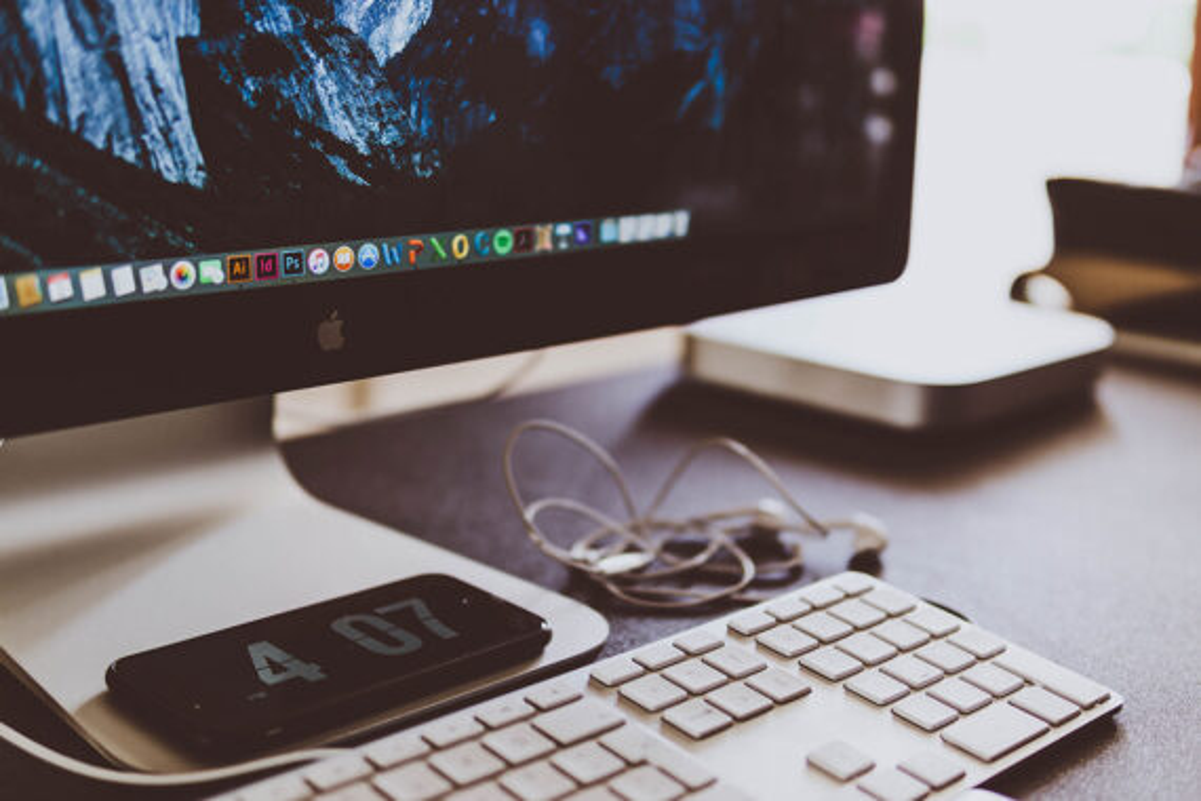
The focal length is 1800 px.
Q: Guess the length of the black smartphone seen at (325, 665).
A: about 12.4 cm
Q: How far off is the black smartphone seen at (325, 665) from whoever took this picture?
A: about 52.0 cm
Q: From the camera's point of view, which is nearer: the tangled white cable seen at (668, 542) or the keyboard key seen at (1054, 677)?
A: the keyboard key
